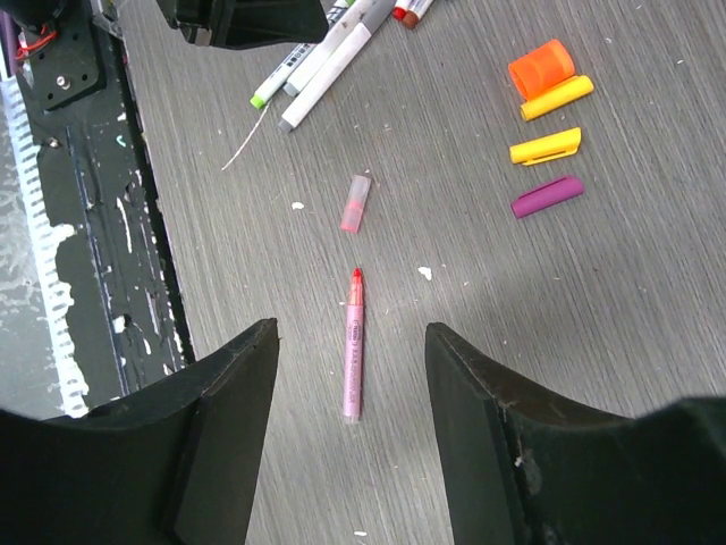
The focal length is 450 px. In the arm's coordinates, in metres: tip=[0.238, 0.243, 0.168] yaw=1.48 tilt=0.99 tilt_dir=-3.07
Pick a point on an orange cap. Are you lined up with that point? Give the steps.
Orange cap: at (546, 67)
Going straight down, the gripper lands at: (410, 325)
Offset right in the picture ~ 0.089 m
Offset up in the picture ~ 0.158 m
Picture right, in the arm's axes = (cos(yaw), sin(yaw)) = (cos(1.48), sin(1.48)) = (0.091, 0.996)
Picture up, in the arm's axes = (-sin(yaw), cos(yaw)) = (-0.996, 0.091)
Move = offset right * picture right + offset up * picture up = 0.089 * (0.091, 0.996) + 0.158 * (-0.996, 0.091) = (-0.149, 0.103) m
Goal = tip + move = (0.238, 0.243) + (-0.149, 0.103) = (0.089, 0.346) m
Distance to move = sqrt((-0.149)**2 + 0.103**2) = 0.181 m
Lined up (within 0.02 m)? 0.181 >= 0.02, so no
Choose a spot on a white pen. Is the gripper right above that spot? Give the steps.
White pen: at (296, 112)
Going straight down, the gripper lands at: (410, 325)
Offset right in the picture ~ -0.079 m
Offset up in the picture ~ 0.153 m
Picture right, in the arm's axes = (cos(yaw), sin(yaw)) = (cos(1.48), sin(1.48)) = (0.091, 0.996)
Picture up, in the arm's axes = (-sin(yaw), cos(yaw)) = (-0.996, 0.091)
Move = offset right * picture right + offset up * picture up = -0.079 * (0.091, 0.996) + 0.153 * (-0.996, 0.091) = (-0.160, -0.065) m
Goal = tip + move = (0.238, 0.243) + (-0.160, -0.065) = (0.078, 0.178) m
Distance to move = sqrt((-0.160)**2 + (-0.065)**2) = 0.173 m
Lined up (within 0.02 m)? 0.173 >= 0.02, so no
